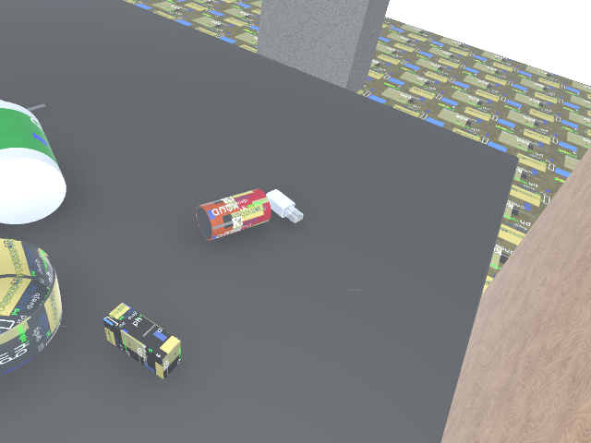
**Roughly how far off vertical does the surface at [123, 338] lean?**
1 degree

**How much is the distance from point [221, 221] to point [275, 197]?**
77 millimetres

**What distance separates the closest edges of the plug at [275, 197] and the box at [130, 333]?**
173 millimetres

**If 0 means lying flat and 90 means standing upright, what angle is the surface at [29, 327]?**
88 degrees

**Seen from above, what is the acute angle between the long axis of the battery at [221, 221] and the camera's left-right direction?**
35 degrees

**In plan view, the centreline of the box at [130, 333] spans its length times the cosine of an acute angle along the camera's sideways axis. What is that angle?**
30 degrees

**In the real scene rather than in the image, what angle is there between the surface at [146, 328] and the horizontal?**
0 degrees

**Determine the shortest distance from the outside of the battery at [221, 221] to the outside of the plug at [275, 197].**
15 millimetres

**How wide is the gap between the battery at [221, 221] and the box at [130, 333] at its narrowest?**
100 millimetres

